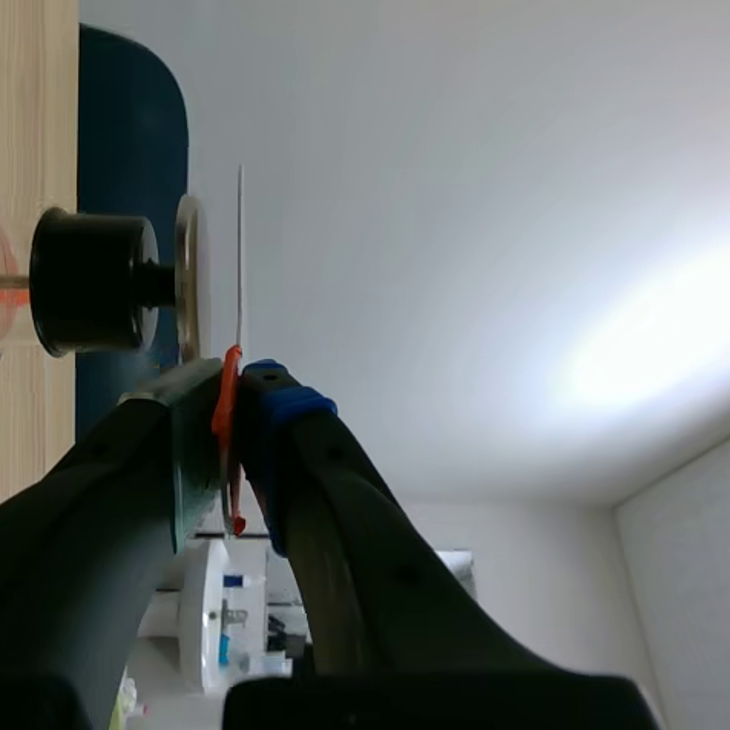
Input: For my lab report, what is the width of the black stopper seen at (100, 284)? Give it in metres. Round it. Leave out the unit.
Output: 0.04
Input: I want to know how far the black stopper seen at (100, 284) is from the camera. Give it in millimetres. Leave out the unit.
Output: 145
